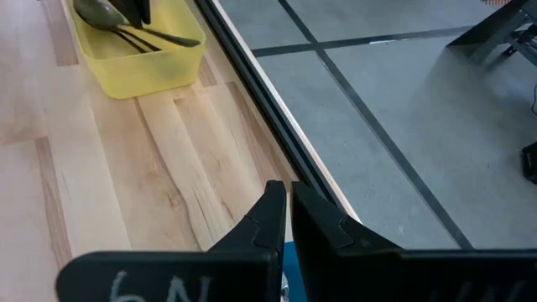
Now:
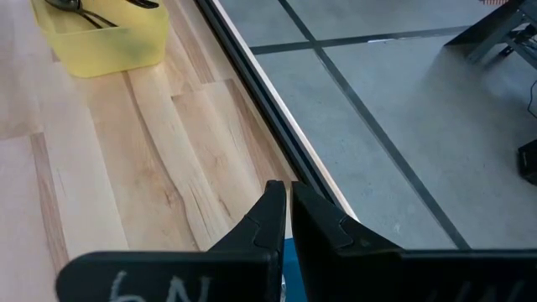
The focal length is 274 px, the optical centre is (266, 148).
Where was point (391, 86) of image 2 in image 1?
[393, 87]
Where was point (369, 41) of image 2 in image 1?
[371, 42]
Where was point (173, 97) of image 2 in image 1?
[175, 101]
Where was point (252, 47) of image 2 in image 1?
[254, 49]
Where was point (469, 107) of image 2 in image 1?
[472, 108]
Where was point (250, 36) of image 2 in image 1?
[252, 38]
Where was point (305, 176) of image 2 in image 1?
[307, 177]
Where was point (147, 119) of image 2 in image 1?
[150, 122]
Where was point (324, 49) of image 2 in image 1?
[326, 50]
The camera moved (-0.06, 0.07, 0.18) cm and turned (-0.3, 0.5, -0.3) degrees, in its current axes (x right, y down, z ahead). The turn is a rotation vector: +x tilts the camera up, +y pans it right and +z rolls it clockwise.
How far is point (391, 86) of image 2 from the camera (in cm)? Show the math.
Same point in image 1: (393, 87)
Lens distortion: small
Without the rotation = (393, 87) rotated by (0.3, -0.5, 0.3) degrees = (391, 86)
Disparity in x = 391 - 391 = 0 px, too small to triangulate
Estimated depth: about 183.6 cm
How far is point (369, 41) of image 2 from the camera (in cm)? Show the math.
Same point in image 1: (371, 42)
Lens distortion: small
Without the rotation = (371, 42) rotated by (0.3, -0.5, 0.3) degrees = (369, 41)
Disparity in x = 369 - 369 = 0 px, too small to triangulate
Estimated depth: about 206.5 cm
